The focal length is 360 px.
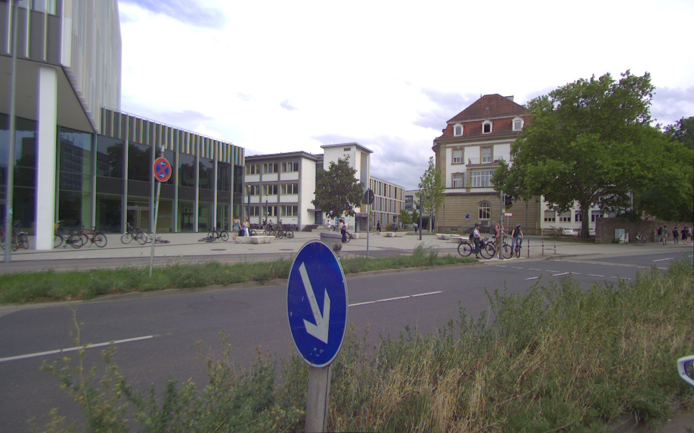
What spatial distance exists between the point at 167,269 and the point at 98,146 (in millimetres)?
26672

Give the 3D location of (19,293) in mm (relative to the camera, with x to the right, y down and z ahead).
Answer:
(-6511, 1410, 7019)

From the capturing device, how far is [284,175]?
53.6 metres

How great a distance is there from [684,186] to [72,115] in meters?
47.7

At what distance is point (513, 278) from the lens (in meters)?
10.1

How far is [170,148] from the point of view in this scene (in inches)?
1372

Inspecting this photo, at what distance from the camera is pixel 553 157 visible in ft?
121

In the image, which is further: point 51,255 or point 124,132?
point 124,132

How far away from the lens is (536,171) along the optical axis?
33354 millimetres

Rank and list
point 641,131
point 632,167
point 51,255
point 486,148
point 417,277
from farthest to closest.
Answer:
point 486,148 > point 641,131 > point 632,167 > point 51,255 > point 417,277

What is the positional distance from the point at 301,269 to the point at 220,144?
34365mm

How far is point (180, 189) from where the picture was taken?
1428 inches

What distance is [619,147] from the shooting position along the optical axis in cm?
3138

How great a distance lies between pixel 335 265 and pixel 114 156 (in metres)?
28.1

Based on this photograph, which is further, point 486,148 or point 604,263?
point 486,148

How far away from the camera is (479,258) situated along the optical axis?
50.6 ft

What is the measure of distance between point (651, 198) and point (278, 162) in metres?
62.6

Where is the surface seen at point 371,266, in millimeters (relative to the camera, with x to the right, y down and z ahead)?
(749, 1538, 12027)

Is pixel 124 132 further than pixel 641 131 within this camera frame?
No

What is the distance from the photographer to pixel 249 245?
61.5 ft

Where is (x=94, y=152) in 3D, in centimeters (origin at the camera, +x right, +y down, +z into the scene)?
(-2064, -518, 2884)

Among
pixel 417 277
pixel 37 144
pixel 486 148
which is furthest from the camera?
pixel 486 148

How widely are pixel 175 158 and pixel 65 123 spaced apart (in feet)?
31.7
